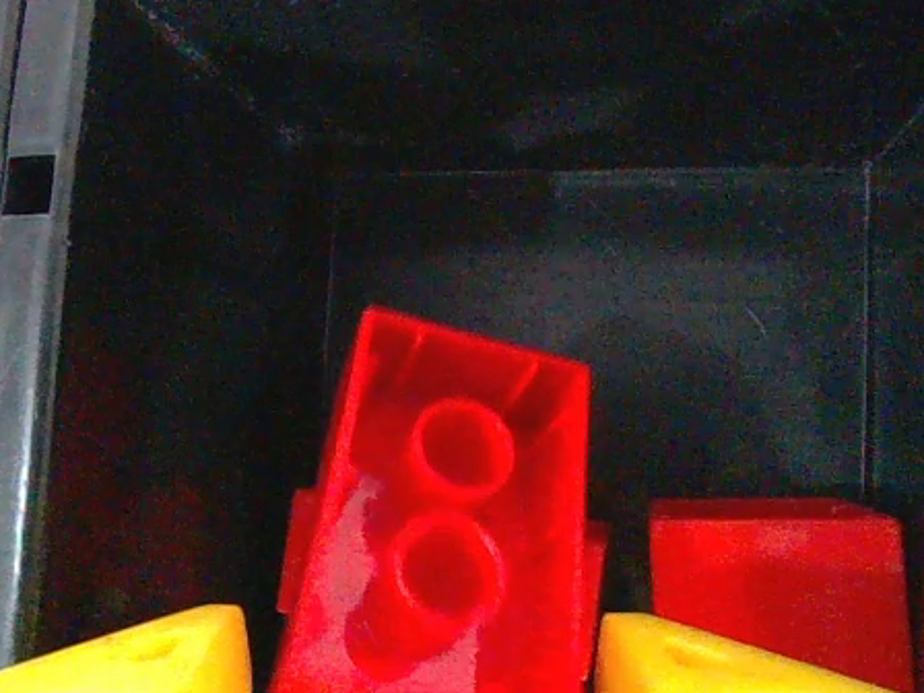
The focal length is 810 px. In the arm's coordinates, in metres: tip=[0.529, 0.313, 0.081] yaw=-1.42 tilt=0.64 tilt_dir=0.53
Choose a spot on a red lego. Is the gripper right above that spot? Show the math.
Red lego: pixel (793, 578)
Where the gripper would land: (425, 650)
Error right in the picture ≈ 0.043 m
Error up in the picture ≈ 0.007 m
Picture right, in the arm's axes = (cos(yaw), sin(yaw)) = (cos(-1.42), sin(-1.42)) = (0.150, -0.989)
Picture up, in the arm's axes = (-sin(yaw), cos(yaw)) = (0.989, 0.150)
Move = error right × picture right + error up × picture up = 0.043 × (0.150, -0.989) + 0.007 × (0.989, 0.150) = (0.013, -0.041) m
Target = tip + move = (0.529, 0.313) + (0.013, -0.041) = (0.542, 0.272) m
Distance to move = √(0.013² + (-0.041)²) = 0.043 m
Lined up (within 0.02 m)? 0.043 ≥ 0.02, so no
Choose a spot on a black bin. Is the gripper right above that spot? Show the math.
Black bin: pixel (586, 104)
Where the gripper would land: (425, 650)
Error right in the picture ≈ 0.018 m
Error up in the picture ≈ 0.075 m
Picture right, in the arm's axes = (cos(yaw), sin(yaw)) = (cos(-1.42), sin(-1.42)) = (0.150, -0.989)
Picture up, in the arm's axes = (-sin(yaw), cos(yaw)) = (0.989, 0.150)
Move = error right × picture right + error up × picture up = 0.018 × (0.150, -0.989) + 0.075 × (0.989, 0.150) = (0.077, -0.007) m
Target = tip + move = (0.529, 0.313) + (0.077, -0.007) = (0.606, 0.306) m
Distance to move = √(0.077² + (-0.007)²) = 0.077 m
Lined up (within 0.02 m)? 0.077 ≥ 0.02, so no
